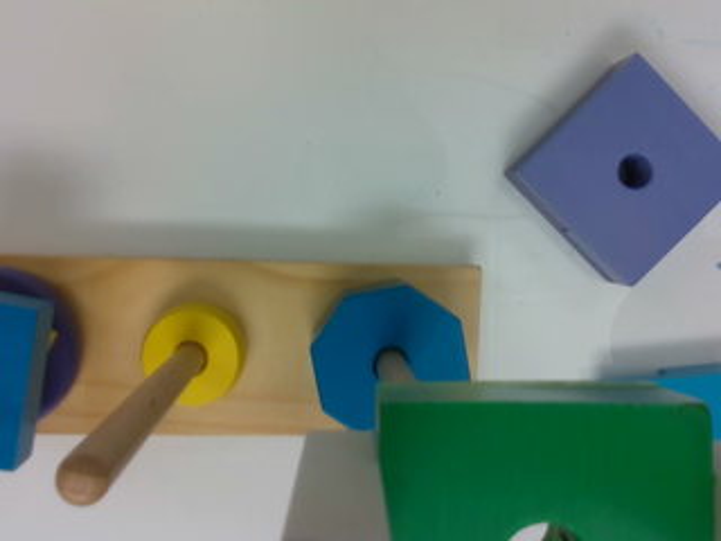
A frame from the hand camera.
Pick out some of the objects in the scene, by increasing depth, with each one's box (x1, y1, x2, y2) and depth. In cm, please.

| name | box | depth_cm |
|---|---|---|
| green block | [379, 383, 714, 541] | 10.5 |
| blue rectangular block | [0, 293, 54, 471] | 27.4 |
| blue octagonal block | [311, 284, 471, 431] | 31.0 |
| yellow ring | [142, 304, 246, 406] | 31.8 |
| purple disc | [0, 266, 81, 417] | 31.8 |
| wooden peg board | [0, 257, 480, 435] | 33.7 |
| blue rectangular block | [507, 54, 721, 286] | 34.8 |

